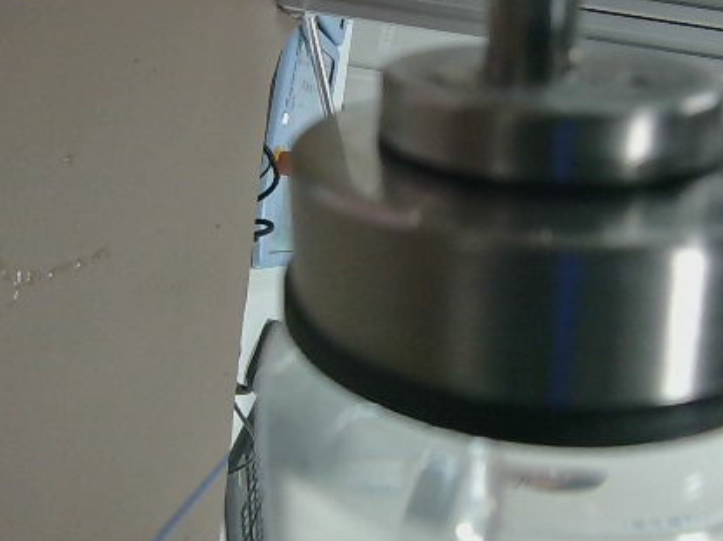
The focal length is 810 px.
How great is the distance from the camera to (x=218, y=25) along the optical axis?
1.644ft

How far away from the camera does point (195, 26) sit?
47.2 centimetres

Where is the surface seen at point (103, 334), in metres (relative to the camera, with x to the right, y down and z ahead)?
(-0.135, 0.034, 0.439)

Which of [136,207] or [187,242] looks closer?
[136,207]

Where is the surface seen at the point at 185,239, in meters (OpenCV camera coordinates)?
(-0.111, -0.020, 0.519)

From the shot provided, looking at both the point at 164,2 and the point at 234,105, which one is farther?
the point at 234,105

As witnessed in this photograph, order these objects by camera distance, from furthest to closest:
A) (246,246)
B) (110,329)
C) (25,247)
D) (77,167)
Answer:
(246,246) > (110,329) > (77,167) > (25,247)

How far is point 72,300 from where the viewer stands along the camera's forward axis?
0.401 m

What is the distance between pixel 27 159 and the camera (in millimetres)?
341

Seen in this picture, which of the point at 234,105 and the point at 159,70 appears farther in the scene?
the point at 234,105

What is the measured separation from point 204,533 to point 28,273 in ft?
1.271

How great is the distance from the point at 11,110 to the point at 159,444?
284 millimetres

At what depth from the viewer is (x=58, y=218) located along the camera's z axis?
1.228ft

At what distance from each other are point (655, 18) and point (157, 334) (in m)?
0.386

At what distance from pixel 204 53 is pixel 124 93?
0.315ft

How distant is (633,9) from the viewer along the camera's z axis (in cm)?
52.6

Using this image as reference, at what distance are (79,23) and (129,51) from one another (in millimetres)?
49

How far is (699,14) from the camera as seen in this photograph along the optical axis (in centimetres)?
51.9

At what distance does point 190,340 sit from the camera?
565 millimetres

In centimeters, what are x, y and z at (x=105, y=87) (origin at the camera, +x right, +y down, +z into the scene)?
(-12.1, -8.7, 38.8)

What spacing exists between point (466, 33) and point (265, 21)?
0.143 meters

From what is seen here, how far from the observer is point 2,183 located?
32.9cm

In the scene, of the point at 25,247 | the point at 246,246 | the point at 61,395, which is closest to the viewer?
the point at 25,247
